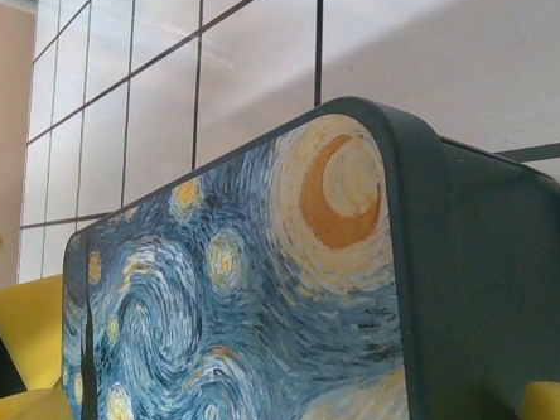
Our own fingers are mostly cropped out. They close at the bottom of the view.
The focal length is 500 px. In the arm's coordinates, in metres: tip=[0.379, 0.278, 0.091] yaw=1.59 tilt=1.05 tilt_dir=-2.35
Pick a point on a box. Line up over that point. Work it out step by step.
Box: pixel (259, 338)
Where the gripper would land: (293, 412)
Gap right in the image: about -0.009 m
Gap up in the image: about 0.014 m
Image right, in the arm's axes = (cos(yaw), sin(yaw)) = (cos(1.59), sin(1.59)) = (-0.019, 1.000)
Image up, in the arm's axes = (-sin(yaw), cos(yaw)) = (-1.000, -0.019)
Move = gap right * image right + gap up * image up = -0.009 * (-0.019, 1.000) + 0.014 * (-1.000, -0.019) = (-0.014, -0.009) m
Target = tip + move = (0.379, 0.278) + (-0.014, -0.009) = (0.365, 0.269) m
Distance to move = sqrt((-0.014)^2 + (-0.009)^2) = 0.017 m
Lined up before moving (within 0.02 m)? 0.017 < 0.02, so yes
